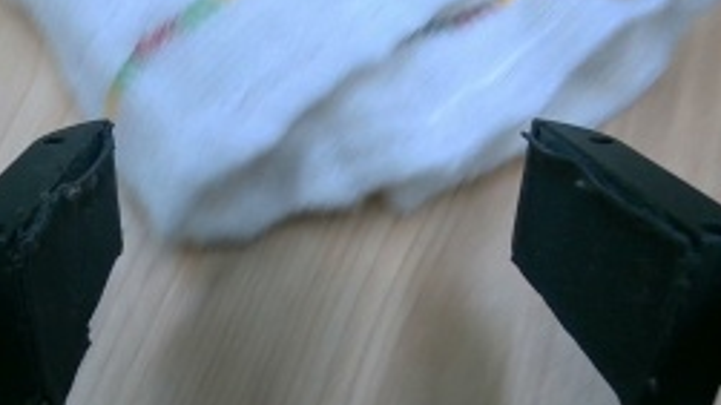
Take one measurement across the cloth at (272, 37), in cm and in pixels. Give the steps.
True size: about 14.6 cm
Edges: (47, 37), (679, 37)
Size in pixels = 679 - 47 = 632 px
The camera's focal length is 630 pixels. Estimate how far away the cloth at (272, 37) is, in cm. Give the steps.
Distance = focal length * true size / size in pixels = 630 * 14.6 / 632 = 14.6 cm
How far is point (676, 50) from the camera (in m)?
0.143
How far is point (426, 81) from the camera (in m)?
0.134
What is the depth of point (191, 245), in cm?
12.6
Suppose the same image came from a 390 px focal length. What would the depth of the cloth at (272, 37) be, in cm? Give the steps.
Distance = focal length * true size / size in pixels = 390 * 14.6 / 632 = 9.0 cm
